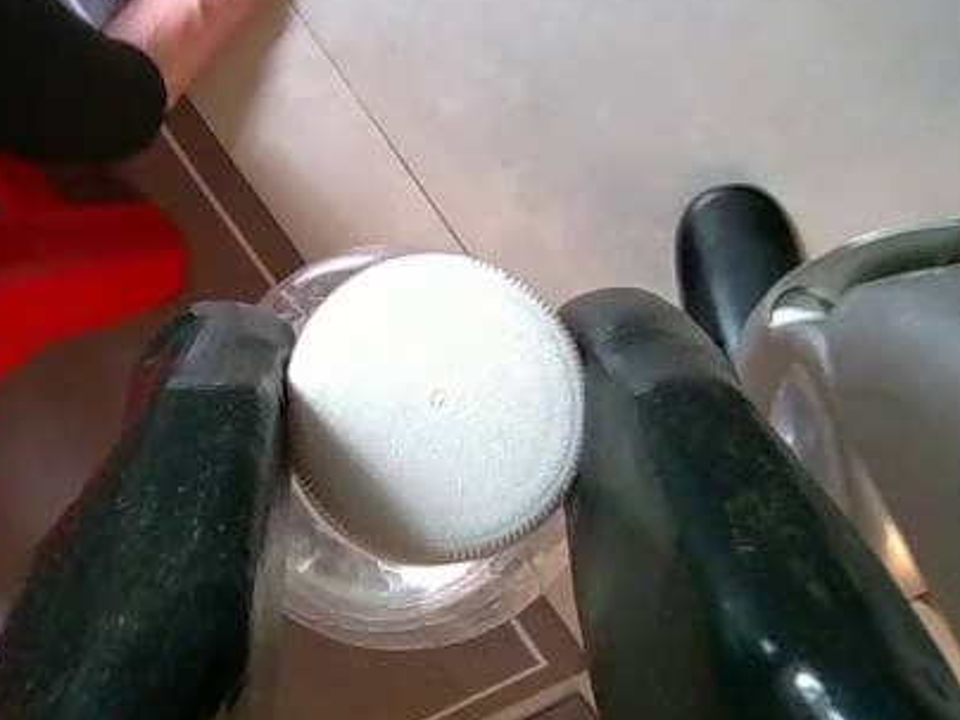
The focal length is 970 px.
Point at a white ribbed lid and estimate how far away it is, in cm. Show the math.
Pixel: (436, 376)
Edges: (430, 255), (440, 559)
Size in the image = sqrt((440 - 430)^2 + (559 - 255)^2) = 304 px
True size ≈ 2.7 cm
Depth = focal length * true size / size in the image = 970 * 2.7 / 304 = 8.6 cm
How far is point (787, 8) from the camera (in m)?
0.58
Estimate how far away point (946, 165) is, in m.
0.57
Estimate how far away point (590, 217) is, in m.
0.63
